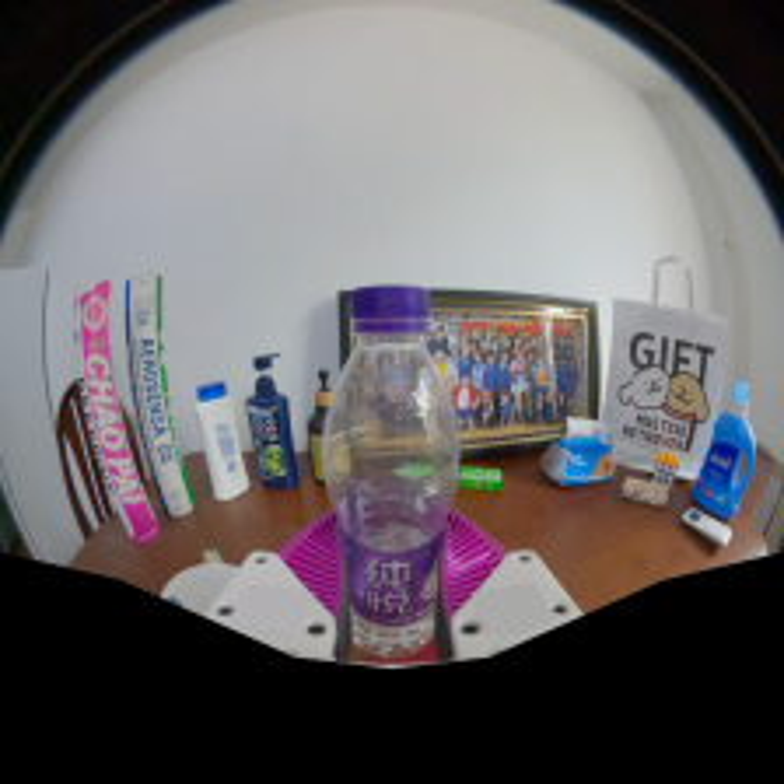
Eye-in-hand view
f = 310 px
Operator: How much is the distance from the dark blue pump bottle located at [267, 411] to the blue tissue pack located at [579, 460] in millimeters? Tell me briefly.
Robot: Looks like 548 millimeters.
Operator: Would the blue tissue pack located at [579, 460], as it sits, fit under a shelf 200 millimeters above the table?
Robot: Yes.
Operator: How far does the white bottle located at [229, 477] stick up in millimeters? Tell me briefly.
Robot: Its top is 187 millimeters up.
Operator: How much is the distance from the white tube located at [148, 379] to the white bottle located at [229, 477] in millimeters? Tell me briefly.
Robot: It comes to 221 millimeters.
